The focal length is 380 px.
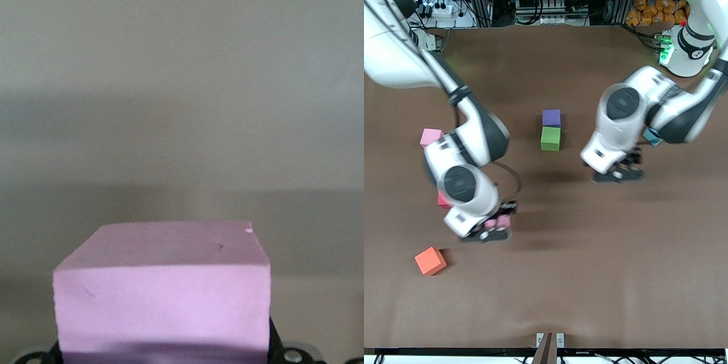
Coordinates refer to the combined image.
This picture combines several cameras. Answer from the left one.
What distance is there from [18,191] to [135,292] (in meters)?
0.192

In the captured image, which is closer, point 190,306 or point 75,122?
point 190,306

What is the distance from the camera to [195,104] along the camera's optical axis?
251 mm

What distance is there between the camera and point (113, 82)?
25.1 cm

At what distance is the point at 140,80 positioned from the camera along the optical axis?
0.249 m

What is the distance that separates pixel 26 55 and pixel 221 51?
12.5 centimetres

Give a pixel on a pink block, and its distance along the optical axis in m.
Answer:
(160, 280), 0.110 m

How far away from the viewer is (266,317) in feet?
0.362

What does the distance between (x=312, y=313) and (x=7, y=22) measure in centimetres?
29.1

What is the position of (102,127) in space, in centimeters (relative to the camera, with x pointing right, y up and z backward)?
(-5.3, 3.7, -25.8)

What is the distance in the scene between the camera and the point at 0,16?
24.6cm

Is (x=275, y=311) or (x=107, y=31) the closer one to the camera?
(x=107, y=31)

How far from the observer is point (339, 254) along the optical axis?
0.878ft

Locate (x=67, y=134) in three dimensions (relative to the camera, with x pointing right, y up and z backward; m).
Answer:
(-0.077, 0.032, -0.261)

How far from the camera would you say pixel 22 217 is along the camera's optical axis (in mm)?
276

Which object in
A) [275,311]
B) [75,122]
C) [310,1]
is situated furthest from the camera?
[275,311]

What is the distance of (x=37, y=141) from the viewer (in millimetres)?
263

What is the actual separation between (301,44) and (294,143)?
0.064m
